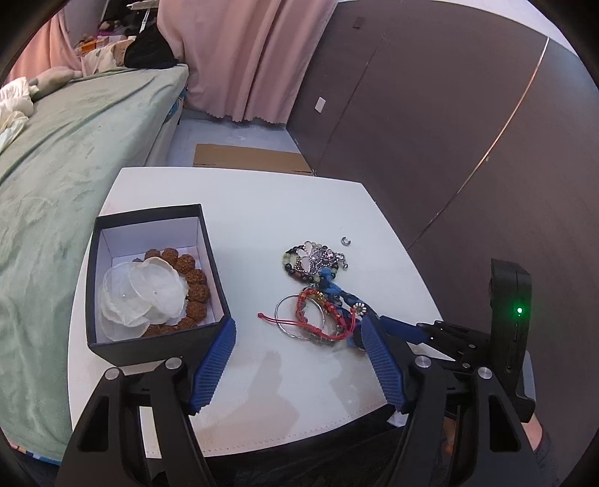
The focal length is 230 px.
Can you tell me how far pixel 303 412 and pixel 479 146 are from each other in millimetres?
735

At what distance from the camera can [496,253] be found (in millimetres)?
445

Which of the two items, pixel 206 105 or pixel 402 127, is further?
pixel 206 105

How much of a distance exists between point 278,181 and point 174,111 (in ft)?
2.975

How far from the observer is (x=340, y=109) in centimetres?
102.6

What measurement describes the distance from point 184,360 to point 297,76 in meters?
1.770

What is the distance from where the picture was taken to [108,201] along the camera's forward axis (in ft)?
0.718

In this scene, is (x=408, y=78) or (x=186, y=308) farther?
(x=408, y=78)

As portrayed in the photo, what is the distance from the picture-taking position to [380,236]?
35.3 centimetres

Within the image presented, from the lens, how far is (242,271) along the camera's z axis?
237 mm

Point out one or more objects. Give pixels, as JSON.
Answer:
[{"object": "black box", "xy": [149, 336]}]

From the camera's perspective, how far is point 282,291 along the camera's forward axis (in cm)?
23.8

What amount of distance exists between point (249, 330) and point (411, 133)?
2.703ft

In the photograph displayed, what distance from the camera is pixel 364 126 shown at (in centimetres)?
88.5

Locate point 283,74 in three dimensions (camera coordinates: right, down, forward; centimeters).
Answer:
(-10.9, -124.2, 120.4)

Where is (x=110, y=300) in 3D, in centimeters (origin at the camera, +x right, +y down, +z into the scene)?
(-14.5, 3.4, 13.0)

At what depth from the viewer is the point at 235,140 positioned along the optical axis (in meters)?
1.323

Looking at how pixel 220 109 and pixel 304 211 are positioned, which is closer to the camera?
pixel 304 211
